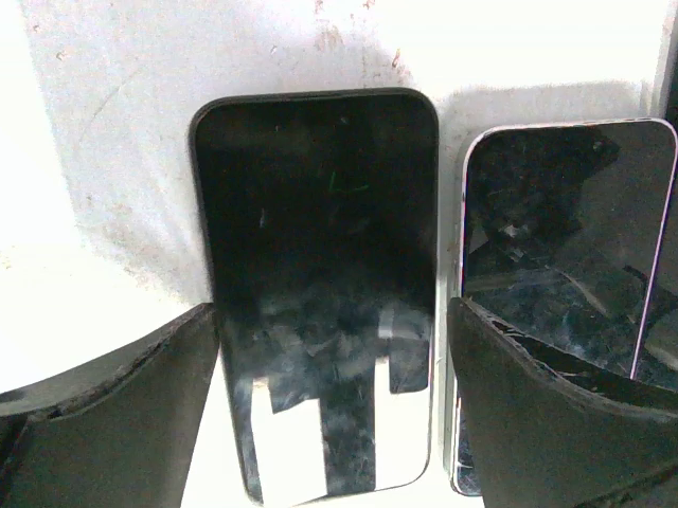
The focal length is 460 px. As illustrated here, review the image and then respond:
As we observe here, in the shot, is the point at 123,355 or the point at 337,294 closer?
the point at 123,355

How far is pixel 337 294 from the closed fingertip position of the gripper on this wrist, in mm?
6

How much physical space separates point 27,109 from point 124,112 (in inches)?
1.04

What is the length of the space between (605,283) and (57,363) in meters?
0.190

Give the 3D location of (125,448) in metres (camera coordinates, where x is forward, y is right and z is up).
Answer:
(0.086, -0.041, -0.037)

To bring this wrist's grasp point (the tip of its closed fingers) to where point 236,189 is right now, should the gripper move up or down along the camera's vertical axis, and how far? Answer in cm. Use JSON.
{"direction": "up", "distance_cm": 3.7}

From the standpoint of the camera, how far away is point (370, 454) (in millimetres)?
175

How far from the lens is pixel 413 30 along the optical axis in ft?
0.441

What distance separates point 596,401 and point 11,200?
0.156 m

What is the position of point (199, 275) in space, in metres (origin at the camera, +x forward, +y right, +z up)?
(0.148, -0.046, -0.007)

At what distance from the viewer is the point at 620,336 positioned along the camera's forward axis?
0.552ft

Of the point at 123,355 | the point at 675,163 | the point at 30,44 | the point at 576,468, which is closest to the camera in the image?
the point at 576,468

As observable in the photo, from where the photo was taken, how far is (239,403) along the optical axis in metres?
0.160

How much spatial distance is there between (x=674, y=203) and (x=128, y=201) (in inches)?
7.05

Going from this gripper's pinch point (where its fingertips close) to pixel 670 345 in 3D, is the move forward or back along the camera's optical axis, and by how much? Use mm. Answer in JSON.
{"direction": "forward", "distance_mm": 24}

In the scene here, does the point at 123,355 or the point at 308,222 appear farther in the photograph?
the point at 308,222

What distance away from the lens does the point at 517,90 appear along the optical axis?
0.472 ft

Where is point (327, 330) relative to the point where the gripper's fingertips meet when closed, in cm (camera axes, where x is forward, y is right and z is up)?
(0.5, 0.0, -0.8)

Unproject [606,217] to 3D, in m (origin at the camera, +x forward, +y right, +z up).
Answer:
(0.152, 0.089, 0.012)

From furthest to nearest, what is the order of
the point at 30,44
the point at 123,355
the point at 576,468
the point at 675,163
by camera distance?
1. the point at 675,163
2. the point at 30,44
3. the point at 123,355
4. the point at 576,468

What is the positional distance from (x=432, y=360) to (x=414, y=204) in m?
0.059

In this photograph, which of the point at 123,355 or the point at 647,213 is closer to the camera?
the point at 123,355

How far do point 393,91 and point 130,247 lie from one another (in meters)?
0.094

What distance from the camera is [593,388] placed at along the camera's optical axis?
7.7cm

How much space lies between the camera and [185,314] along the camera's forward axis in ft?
0.426

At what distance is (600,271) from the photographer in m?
0.158

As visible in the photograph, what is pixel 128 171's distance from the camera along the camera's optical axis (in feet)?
0.445
